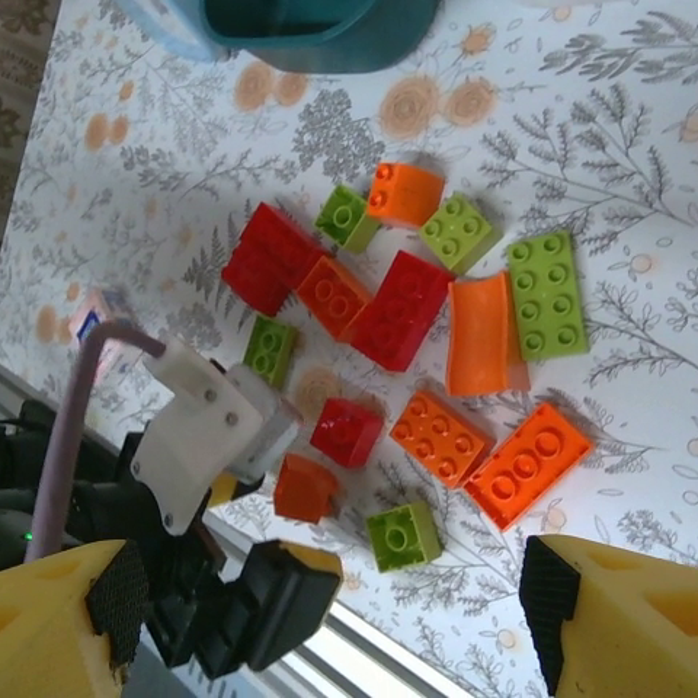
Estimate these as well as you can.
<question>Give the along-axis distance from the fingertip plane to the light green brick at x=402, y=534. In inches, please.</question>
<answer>7 inches</answer>
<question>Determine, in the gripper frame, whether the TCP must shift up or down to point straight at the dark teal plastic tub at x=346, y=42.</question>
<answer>up</answer>
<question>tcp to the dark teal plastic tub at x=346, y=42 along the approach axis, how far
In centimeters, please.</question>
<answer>30 centimeters</answer>
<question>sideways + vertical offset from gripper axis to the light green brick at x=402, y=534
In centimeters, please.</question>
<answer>right by 4 centimeters, then down by 16 centimeters</answer>
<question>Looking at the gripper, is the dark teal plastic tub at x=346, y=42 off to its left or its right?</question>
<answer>right</answer>
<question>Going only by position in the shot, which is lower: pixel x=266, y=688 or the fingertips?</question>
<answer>pixel x=266, y=688</answer>
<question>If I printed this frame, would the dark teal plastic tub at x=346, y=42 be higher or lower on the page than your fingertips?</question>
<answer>higher</answer>
